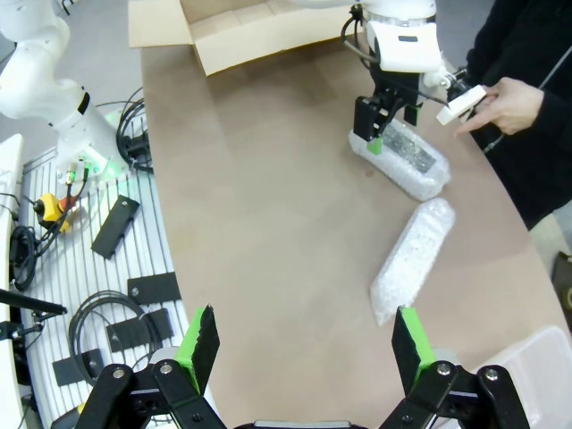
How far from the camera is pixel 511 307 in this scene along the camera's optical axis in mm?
430

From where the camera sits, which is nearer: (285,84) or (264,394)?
(264,394)

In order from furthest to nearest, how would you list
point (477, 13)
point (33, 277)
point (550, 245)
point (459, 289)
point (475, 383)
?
point (477, 13) → point (550, 245) → point (33, 277) → point (459, 289) → point (475, 383)

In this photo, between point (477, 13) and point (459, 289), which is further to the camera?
point (477, 13)

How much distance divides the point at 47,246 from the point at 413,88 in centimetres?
81.9

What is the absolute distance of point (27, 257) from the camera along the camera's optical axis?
62.1 cm

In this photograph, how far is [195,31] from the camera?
2.357 ft

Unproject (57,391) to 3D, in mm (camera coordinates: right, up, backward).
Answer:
(-526, -392, -541)

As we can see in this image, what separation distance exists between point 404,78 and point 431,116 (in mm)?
272

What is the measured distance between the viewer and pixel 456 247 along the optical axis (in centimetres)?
47.6

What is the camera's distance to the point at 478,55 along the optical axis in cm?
58.3

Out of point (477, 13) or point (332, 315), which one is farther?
point (477, 13)

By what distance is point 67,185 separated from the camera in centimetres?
66.5

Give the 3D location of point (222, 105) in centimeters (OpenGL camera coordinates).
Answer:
(-12.7, 23.2, -61.3)

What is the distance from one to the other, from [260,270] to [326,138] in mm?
260

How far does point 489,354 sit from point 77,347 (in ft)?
2.592

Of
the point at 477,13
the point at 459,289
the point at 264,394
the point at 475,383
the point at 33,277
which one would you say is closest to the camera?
the point at 475,383

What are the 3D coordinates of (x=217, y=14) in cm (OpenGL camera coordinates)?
(-18.4, 56.1, -74.1)

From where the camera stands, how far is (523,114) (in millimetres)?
364

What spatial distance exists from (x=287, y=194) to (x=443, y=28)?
7.299ft

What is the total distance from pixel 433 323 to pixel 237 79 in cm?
59.3

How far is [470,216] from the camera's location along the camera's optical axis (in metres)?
0.493

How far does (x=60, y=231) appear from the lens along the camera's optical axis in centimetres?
68.8
